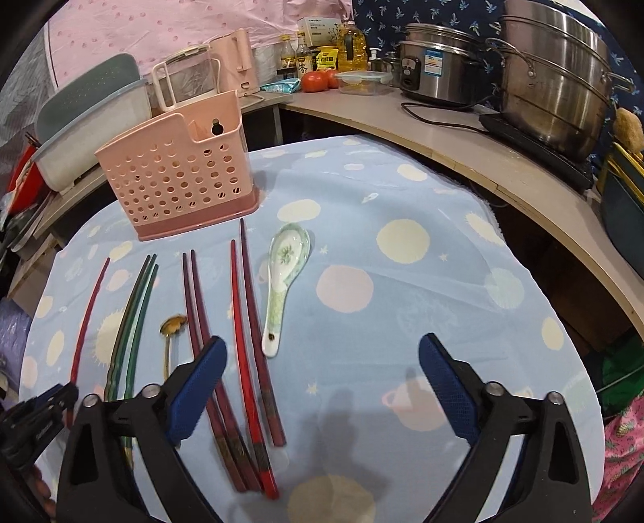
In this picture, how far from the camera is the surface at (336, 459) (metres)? approximately 0.121 metres
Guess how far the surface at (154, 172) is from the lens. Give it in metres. approximately 0.216 metres
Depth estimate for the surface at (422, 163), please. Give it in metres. approximately 0.364 metres
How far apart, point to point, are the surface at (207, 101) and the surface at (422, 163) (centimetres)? approximately 33.3 centimetres
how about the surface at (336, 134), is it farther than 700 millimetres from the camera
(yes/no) no
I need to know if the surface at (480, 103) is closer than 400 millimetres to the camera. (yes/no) no
